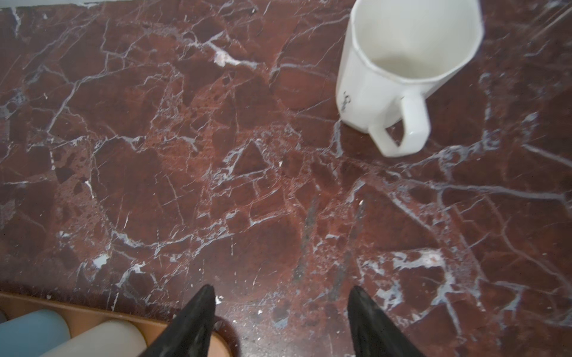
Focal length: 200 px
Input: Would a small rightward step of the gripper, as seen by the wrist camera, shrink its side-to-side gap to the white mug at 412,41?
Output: yes
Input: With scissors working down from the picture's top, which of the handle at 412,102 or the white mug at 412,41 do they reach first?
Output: the white mug
